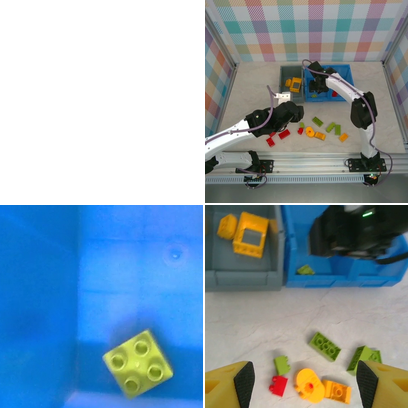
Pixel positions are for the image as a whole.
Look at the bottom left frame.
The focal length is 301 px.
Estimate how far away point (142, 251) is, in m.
0.193
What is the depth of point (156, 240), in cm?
19.2
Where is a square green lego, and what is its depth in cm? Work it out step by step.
Pixel: (139, 361)
Edges: (124, 341), (151, 388)
Span in pixels = √((151 - 124)² + (388 - 341)²) = 54 px
Physical span ≈ 3.2 cm
Distance from the camera = focal length · physical span / span in pixels = 301 · 3.2 / 54 = 17.8 cm
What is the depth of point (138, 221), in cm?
19.2
